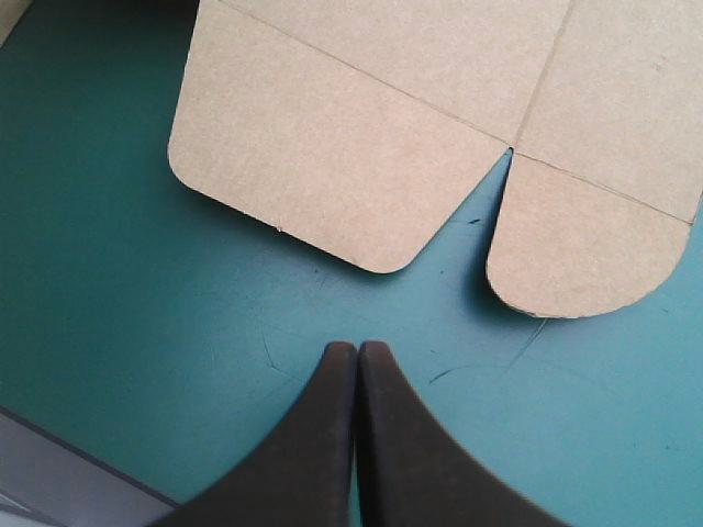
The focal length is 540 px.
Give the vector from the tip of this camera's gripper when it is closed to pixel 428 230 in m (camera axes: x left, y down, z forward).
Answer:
(-0.036, -0.036, 0.133)

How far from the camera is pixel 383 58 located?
0.26 m

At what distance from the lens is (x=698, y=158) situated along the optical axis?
26.8cm

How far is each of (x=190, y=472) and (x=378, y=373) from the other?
0.18 metres

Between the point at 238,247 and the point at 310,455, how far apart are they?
0.20 metres

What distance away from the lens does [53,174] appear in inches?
10.98

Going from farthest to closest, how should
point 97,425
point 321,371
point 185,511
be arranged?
point 97,425 → point 321,371 → point 185,511

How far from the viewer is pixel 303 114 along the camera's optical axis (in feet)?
0.84

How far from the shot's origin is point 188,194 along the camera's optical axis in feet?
0.91

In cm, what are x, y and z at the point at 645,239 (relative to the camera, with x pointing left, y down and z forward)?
(-14.0, 0.1, 26.0)

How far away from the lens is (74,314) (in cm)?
26.3

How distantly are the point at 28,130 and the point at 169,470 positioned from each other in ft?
0.61

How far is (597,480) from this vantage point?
25.3cm

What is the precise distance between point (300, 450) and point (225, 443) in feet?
0.63

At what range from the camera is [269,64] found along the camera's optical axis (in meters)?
0.26

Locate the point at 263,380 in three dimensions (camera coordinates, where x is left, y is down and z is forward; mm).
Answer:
(41, 68, 259)

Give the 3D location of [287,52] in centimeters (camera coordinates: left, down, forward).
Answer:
(3.0, -8.9, 26.2)

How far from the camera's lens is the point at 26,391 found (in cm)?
25.4

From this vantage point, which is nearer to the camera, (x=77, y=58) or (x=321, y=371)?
(x=321, y=371)

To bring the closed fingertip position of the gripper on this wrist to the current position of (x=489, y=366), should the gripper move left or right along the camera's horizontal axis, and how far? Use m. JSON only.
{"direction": "right", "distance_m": 0.066}

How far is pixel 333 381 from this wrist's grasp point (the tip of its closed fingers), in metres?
0.03

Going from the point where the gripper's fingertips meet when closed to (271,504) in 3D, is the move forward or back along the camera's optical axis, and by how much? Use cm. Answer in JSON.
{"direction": "back", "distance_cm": 6.0}

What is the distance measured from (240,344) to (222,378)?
0.02 metres

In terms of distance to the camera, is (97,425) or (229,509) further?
(97,425)

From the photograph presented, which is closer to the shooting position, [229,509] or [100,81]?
[229,509]

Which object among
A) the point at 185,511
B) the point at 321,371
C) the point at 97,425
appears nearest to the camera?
the point at 185,511
